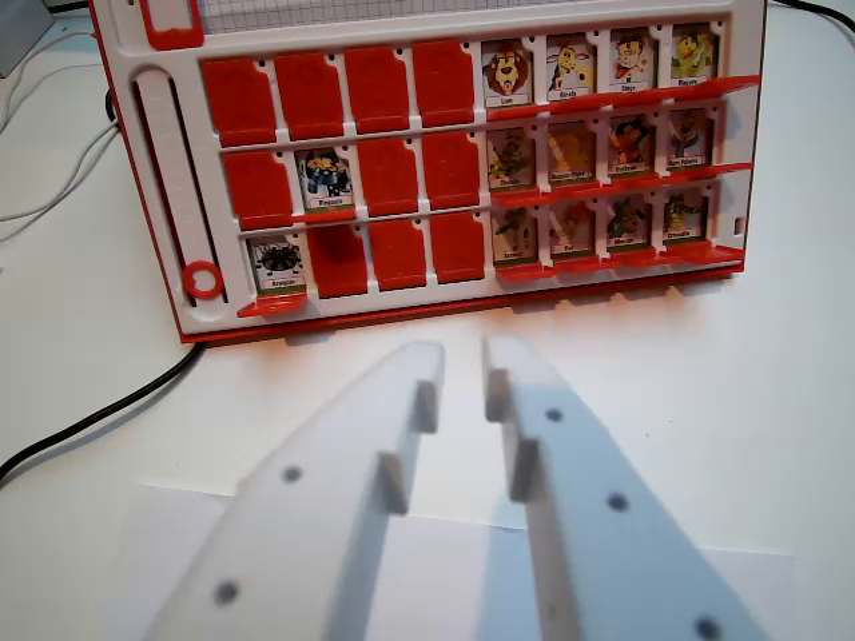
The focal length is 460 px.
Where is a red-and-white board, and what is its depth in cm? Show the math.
Pixel: (160, 200)
Edge pixels: (134, 171), (752, 171)
Span in the image = 752 − 134 = 618 px
True span ≈ 30.8 cm
Depth = focal length × true span / span in the image = 460 × 30.8 / 618 = 22.9 cm
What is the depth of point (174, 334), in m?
0.257
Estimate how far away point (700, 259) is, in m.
0.237
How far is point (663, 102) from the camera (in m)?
0.231
